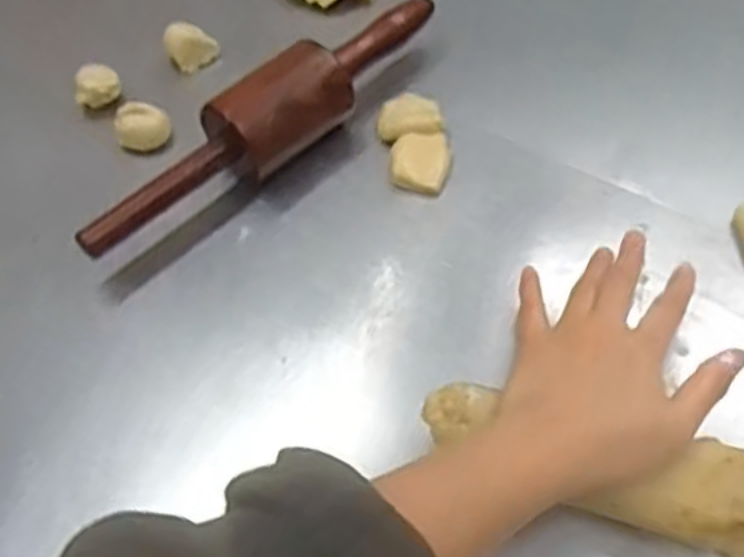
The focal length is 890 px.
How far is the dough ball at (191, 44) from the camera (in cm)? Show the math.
Edges: (163, 47), (220, 47)
Physical span: about 4.2 cm
Apparent span = 220 - 163 = 57 px
Depth = focal length * physical span / apparent span = 890 * 4.2 / 57 = 65.6 cm
